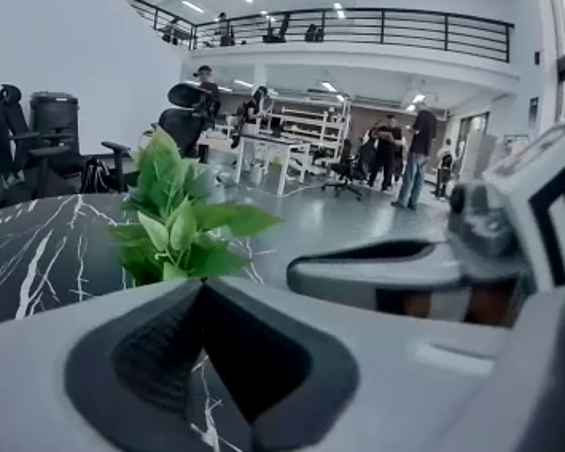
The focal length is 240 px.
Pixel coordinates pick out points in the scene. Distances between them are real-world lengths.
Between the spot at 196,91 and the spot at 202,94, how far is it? 0.05 metres
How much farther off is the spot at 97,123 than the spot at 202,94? 1.25 metres
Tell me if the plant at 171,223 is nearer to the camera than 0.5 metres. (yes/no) yes
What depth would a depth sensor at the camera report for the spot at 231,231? 0.33 metres
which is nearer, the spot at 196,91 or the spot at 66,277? the spot at 66,277
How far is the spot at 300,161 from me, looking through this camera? 4.68 metres
